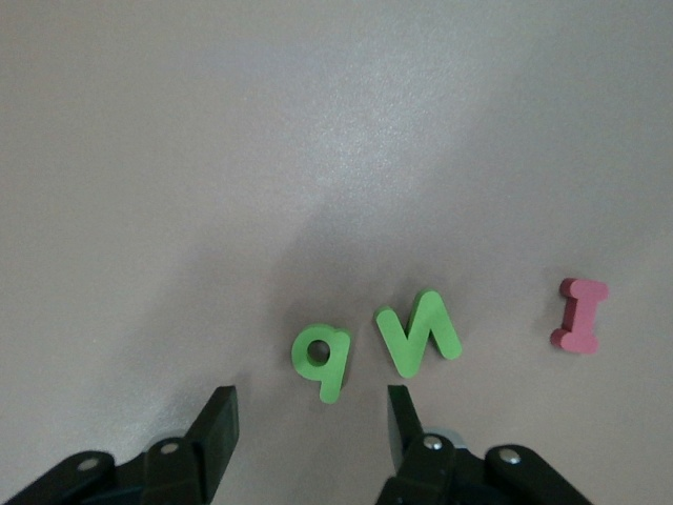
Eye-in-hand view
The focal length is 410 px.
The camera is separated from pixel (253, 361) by 18.4 cm.
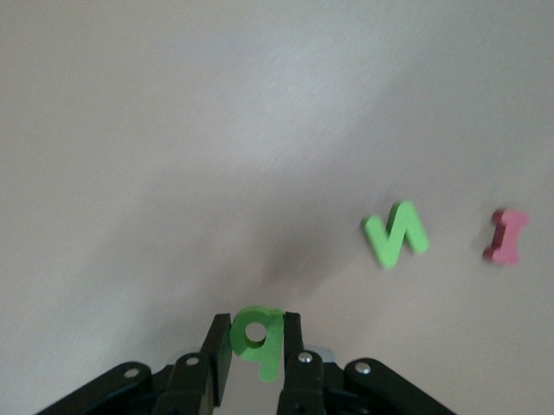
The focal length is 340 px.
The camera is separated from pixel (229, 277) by 19.9 cm.
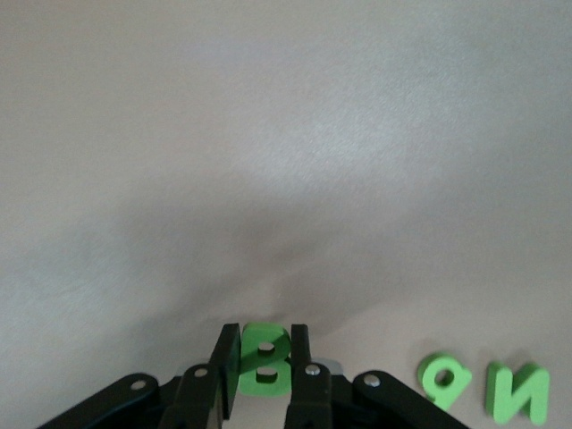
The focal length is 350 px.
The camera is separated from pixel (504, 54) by 17.8 cm.
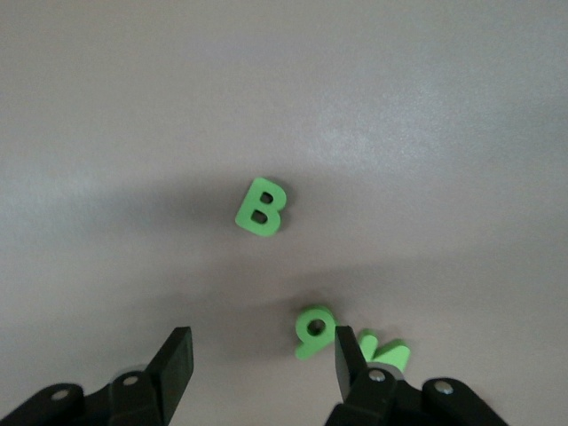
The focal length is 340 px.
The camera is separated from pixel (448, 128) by 19.3 cm.
